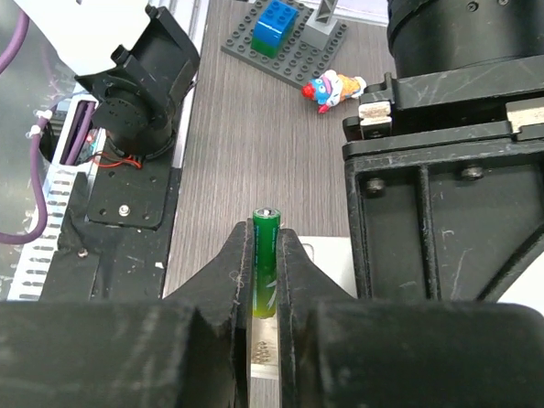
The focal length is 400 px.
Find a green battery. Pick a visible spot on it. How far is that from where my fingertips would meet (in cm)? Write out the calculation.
Where the fingertips would meet: at (266, 234), depth ≈ 14.9 cm
Green battery: at (265, 215), depth ≈ 13.7 cm
Ahead = object depth − fingertip depth = 13.7 − 14.9 = -1.2 cm
Right of the fingertips ≈ 0.0 cm
Down from the fingertips ≈ -0.8 cm
Total distance = √(ahead² + right² + down²) = √((-1.2)² + 0.0² + (-0.8)²) = 1.4 cm
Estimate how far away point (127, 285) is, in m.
0.360
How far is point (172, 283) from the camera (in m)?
0.369
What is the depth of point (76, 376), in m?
0.030
